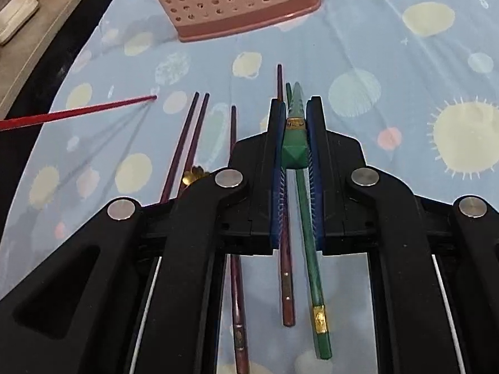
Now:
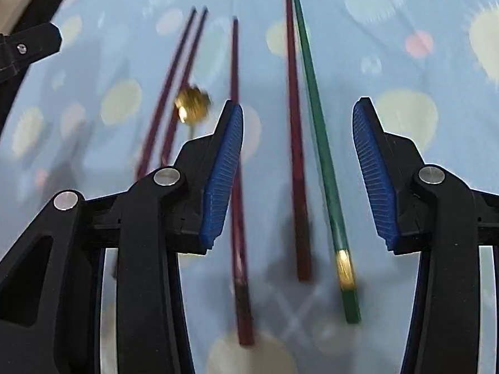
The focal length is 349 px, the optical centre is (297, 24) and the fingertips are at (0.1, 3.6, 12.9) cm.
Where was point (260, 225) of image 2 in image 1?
[253, 283]
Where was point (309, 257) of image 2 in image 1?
[293, 307]
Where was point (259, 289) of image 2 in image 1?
[253, 331]
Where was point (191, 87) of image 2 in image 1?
[195, 165]
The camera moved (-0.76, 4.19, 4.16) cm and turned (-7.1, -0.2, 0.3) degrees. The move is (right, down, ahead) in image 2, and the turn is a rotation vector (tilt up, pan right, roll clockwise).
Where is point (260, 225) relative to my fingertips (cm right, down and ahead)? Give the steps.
Match in image 1: (253, 283)
Lens distortion: too large to triangulate
Estimated depth ~ 17.0 cm
Right of the camera ~ -2.1 cm
Down from the camera ~ 11.2 cm
From the fingertips = (right, down, depth) - fingertips = (-2.1, 11.2, 17.0) - (0.1, 3.6, 12.9) = (-2.2, 7.6, 4.1) cm
Between the fingers? no
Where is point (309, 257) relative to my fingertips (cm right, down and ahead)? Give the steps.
Match in image 1: (293, 307)
Lens distortion: too large to triangulate
Estimated depth ~ 15.0 cm
Right of the camera ~ 0.6 cm
Down from the camera ~ 12.0 cm
From the fingertips = (right, down, depth) - fingertips = (0.6, 12.0, 15.0) - (0.1, 3.6, 12.9) = (0.5, 8.4, 2.1) cm
Between the fingers? no
